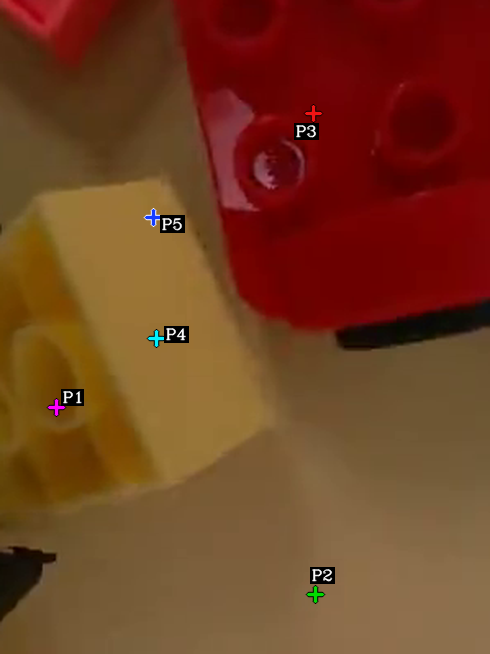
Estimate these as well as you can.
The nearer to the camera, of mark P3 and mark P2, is mark P3.
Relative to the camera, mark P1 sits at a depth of 72 millimetres.
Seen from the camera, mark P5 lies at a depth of 76 millimetres.
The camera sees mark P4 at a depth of 70 millimetres.
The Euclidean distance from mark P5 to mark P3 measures 21 millimetres.
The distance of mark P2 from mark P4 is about 54 millimetres.
